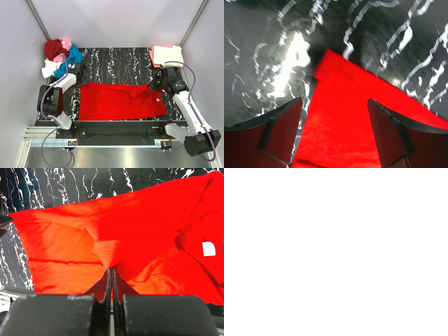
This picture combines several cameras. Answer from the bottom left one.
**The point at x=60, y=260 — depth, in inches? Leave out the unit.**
17.5

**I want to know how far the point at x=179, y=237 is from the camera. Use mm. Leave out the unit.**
266

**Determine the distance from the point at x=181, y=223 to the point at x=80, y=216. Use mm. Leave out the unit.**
241

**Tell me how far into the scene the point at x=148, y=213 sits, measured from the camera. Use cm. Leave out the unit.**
28.1

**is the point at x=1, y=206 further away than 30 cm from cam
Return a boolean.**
True

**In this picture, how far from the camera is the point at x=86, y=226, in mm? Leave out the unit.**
353

